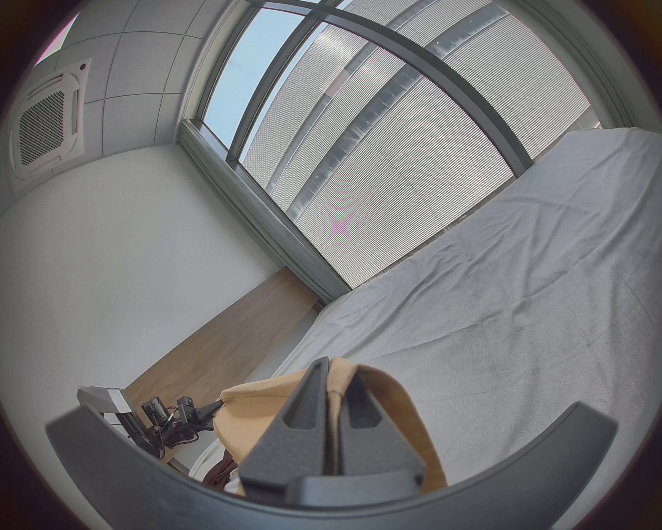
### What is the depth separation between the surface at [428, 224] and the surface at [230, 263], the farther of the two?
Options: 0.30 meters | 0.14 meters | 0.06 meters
0.30 meters

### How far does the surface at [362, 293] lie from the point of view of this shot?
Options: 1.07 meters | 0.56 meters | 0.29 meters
1.07 meters

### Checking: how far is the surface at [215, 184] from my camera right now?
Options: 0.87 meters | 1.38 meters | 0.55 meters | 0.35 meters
1.38 meters

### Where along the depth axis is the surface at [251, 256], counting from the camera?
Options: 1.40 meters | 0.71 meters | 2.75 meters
1.40 meters

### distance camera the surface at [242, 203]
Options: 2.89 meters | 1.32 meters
1.32 meters

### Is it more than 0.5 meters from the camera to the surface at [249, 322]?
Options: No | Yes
Yes

